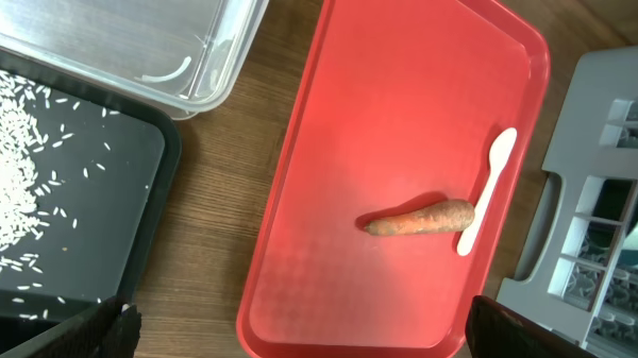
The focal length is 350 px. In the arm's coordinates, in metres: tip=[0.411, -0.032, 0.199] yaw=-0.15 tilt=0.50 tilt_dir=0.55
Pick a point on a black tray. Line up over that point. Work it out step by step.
Black tray: pixel (90, 248)
Spot straight below the gripper: (204, 199)
Offset right in the image ~ -0.084 m
Offset up in the image ~ -0.032 m
Image right, in the arm's axes = (cos(yaw), sin(yaw)) = (cos(-0.15), sin(-0.15)) = (0.989, -0.149)
Image up, in the arm's axes = (-sin(yaw), cos(yaw)) = (0.149, 0.989)
Move = offset right * image right + offset up * image up = -0.084 * (0.989, -0.149) + (-0.032) * (0.149, 0.989) = (-0.088, -0.019) m
Target = tip + move = (0.411, -0.032) + (-0.088, -0.019) = (0.323, -0.051) m
Length of the move = sqrt((-0.088)**2 + (-0.019)**2) = 0.090 m
Already lined up (within 0.02 m)? 0.090 >= 0.02, so no
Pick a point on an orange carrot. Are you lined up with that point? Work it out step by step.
Orange carrot: pixel (447, 217)
Spot straight below the gripper: (204, 199)
Offset right in the image ~ 0.238 m
Offset up in the image ~ -0.029 m
Image right, in the arm's axes = (cos(yaw), sin(yaw)) = (cos(-0.15), sin(-0.15)) = (0.989, -0.149)
Image up, in the arm's axes = (-sin(yaw), cos(yaw)) = (0.149, 0.989)
Move = offset right * image right + offset up * image up = 0.238 * (0.989, -0.149) + (-0.029) * (0.149, 0.989) = (0.231, -0.064) m
Target = tip + move = (0.411, -0.032) + (0.231, -0.064) = (0.642, -0.096) m
Length of the move = sqrt(0.231**2 + (-0.064)**2) = 0.240 m
Lined up (within 0.02 m)? 0.240 >= 0.02, so no
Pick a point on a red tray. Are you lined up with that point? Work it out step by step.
Red tray: pixel (425, 78)
Spot straight below the gripper: (204, 199)
Offset right in the image ~ 0.222 m
Offset up in the image ~ 0.113 m
Image right, in the arm's axes = (cos(yaw), sin(yaw)) = (cos(-0.15), sin(-0.15)) = (0.989, -0.149)
Image up, in the arm's axes = (-sin(yaw), cos(yaw)) = (0.149, 0.989)
Move = offset right * image right + offset up * image up = 0.222 * (0.989, -0.149) + 0.113 * (0.149, 0.989) = (0.236, 0.079) m
Target = tip + move = (0.411, -0.032) + (0.236, 0.079) = (0.647, 0.047) m
Length of the move = sqrt(0.236**2 + 0.079**2) = 0.249 m
Lined up (within 0.02 m)? 0.249 >= 0.02, so no
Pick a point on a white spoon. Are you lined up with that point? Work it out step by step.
White spoon: pixel (501, 148)
Spot straight below the gripper: (204, 199)
Offset right in the image ~ 0.331 m
Offset up in the image ~ 0.042 m
Image right, in the arm's axes = (cos(yaw), sin(yaw)) = (cos(-0.15), sin(-0.15)) = (0.989, -0.149)
Image up, in the arm's axes = (-sin(yaw), cos(yaw)) = (0.149, 0.989)
Move = offset right * image right + offset up * image up = 0.331 * (0.989, -0.149) + 0.042 * (0.149, 0.989) = (0.334, -0.008) m
Target = tip + move = (0.411, -0.032) + (0.334, -0.008) = (0.745, -0.040) m
Length of the move = sqrt(0.334**2 + (-0.008)**2) = 0.334 m
Lined up (within 0.02 m)? 0.334 >= 0.02, so no
